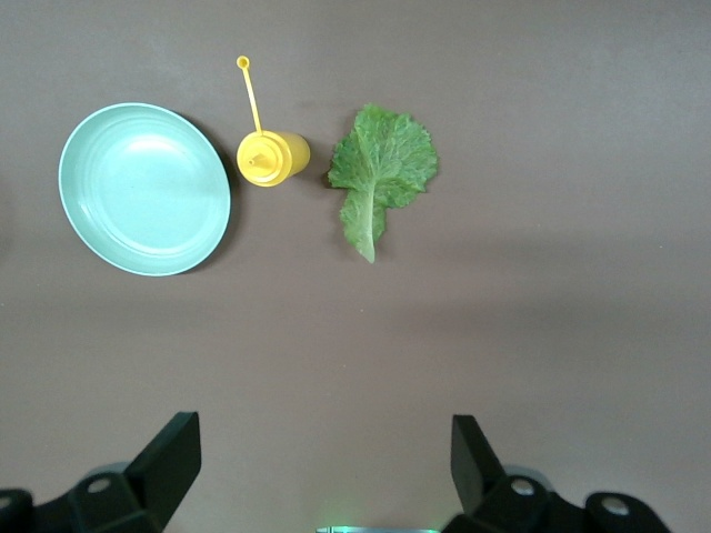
> Check if pixel x=24, y=130 is closer to camera than pixel x=67, y=428.
Yes.
> Check if pixel x=93, y=342 is closer to camera than pixel x=641, y=27.
No.
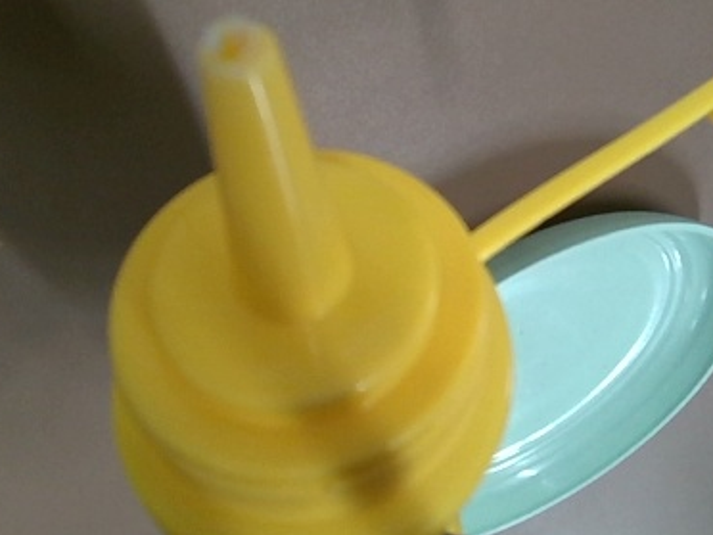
> Check if pixel x=146, y=175 is closer to camera than pixel x=518, y=474.
Yes.
> Check if pixel x=255, y=0 is closer to camera than pixel x=14, y=447.
Yes.
